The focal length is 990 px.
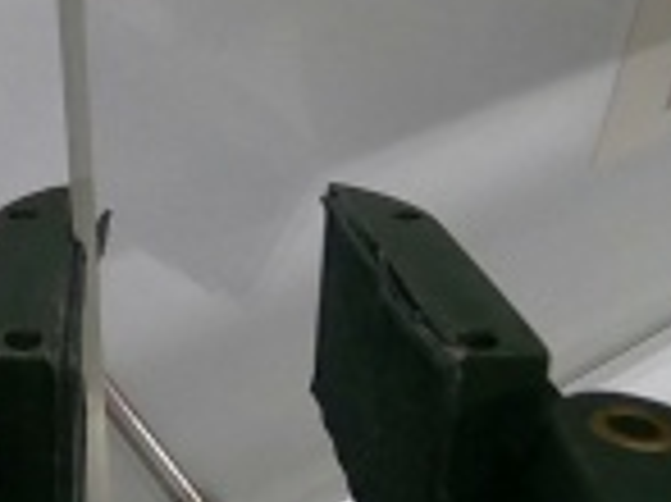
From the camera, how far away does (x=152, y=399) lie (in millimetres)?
162

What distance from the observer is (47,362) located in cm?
7.3

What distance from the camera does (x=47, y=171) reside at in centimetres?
18.2

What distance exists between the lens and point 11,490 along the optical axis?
0.075m
